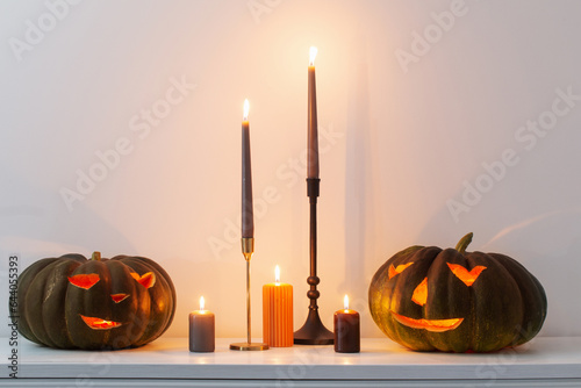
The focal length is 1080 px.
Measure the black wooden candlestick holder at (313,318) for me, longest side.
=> The actual length of the black wooden candlestick holder at (313,318) is close to 32 centimeters.
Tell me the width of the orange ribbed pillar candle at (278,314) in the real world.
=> A gripper closing on the orange ribbed pillar candle at (278,314) needs an opening of about 5 centimeters.
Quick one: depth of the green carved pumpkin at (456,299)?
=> The range from the camera to the green carved pumpkin at (456,299) is 184 centimeters.
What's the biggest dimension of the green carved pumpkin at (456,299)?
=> At its longest, the green carved pumpkin at (456,299) measures roughly 31 centimeters.
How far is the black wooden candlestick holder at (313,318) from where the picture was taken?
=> The distance from the camera to the black wooden candlestick holder at (313,318) comes out to 207 centimeters.
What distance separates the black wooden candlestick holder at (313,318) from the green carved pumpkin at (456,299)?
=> The distance separating the black wooden candlestick holder at (313,318) and the green carved pumpkin at (456,299) is roughly 33 centimeters.
